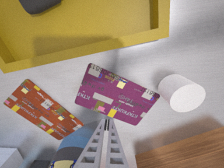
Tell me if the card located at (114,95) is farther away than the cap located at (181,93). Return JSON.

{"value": true}

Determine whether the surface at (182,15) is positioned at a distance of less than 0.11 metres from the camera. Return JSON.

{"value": true}

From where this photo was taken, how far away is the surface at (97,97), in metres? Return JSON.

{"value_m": 0.108}

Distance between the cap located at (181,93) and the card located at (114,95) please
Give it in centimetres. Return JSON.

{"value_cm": 6.1}

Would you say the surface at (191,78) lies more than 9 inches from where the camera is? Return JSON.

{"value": false}

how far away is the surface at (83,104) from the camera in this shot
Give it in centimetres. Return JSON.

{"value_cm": 11.2}

